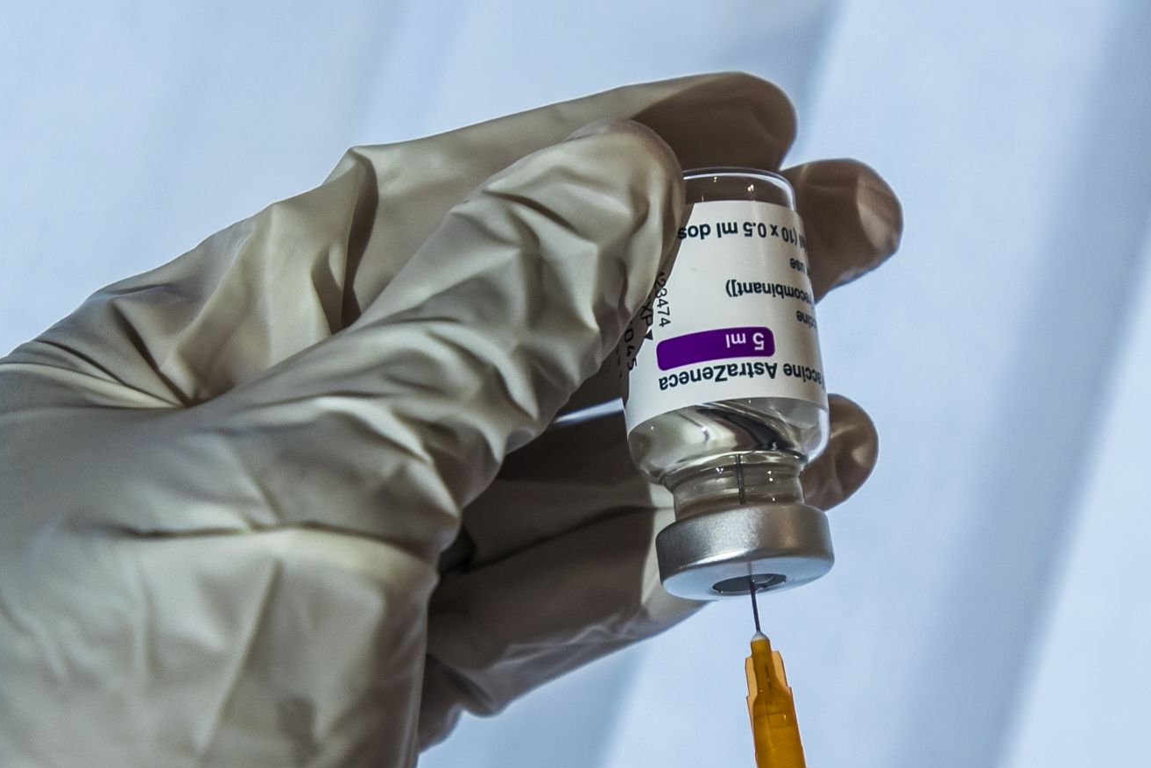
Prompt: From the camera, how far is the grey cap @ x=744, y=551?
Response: 18.4 cm.

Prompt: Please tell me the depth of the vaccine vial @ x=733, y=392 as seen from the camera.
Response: 18.2 cm.

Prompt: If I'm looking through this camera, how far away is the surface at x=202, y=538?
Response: 17.1 cm.

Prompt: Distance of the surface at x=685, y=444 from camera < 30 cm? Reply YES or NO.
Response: YES.

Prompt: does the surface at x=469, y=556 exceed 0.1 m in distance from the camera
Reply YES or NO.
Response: YES.

